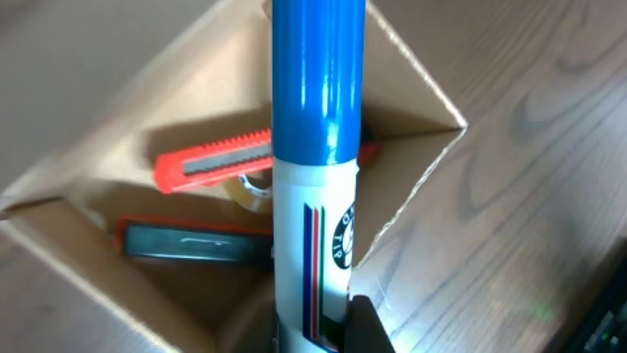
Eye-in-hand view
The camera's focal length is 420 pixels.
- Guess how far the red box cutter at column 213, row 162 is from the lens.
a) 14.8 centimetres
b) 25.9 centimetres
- b) 25.9 centimetres
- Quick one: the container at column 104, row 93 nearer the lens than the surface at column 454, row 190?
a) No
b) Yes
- b) Yes
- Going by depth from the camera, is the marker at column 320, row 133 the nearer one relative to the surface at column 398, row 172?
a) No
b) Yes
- b) Yes
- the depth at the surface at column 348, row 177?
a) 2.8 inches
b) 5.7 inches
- a) 2.8 inches
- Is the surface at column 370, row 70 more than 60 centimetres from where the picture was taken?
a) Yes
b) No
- b) No
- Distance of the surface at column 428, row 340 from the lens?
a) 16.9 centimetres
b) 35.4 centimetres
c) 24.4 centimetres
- b) 35.4 centimetres
